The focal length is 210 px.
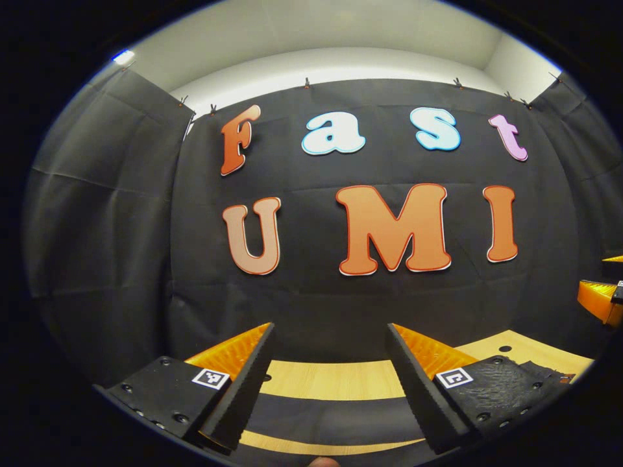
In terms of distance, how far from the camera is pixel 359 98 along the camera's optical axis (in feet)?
2.553

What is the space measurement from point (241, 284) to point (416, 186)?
79.4cm

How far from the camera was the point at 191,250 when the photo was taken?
0.866 metres

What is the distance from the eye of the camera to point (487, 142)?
0.565 metres

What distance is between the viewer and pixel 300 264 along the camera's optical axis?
729 millimetres

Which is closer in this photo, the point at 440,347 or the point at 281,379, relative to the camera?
the point at 440,347

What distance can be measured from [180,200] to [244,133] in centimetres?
50.8

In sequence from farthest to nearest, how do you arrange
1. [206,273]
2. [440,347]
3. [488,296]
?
1. [206,273]
2. [488,296]
3. [440,347]

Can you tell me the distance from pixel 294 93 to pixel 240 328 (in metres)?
1.360

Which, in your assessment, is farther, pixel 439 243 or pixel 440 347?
pixel 439 243

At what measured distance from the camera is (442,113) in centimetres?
64.9

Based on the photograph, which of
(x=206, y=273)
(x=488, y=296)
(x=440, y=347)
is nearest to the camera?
(x=440, y=347)

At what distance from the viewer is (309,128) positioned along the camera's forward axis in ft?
2.644

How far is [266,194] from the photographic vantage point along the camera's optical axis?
0.802m

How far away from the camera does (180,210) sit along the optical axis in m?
0.910

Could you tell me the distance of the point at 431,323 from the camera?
0.559 meters

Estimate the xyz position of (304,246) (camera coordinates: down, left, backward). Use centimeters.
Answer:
(5.3, 2.7, -73.2)

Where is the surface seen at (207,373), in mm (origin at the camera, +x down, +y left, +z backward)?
(73, 50, -66)

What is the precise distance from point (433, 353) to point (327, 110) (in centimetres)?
103.1

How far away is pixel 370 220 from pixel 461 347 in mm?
663

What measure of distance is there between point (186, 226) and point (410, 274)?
0.994 metres

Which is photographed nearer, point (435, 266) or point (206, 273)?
point (435, 266)

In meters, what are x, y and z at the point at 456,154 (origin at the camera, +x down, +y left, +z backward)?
(-0.353, -0.552, -0.604)
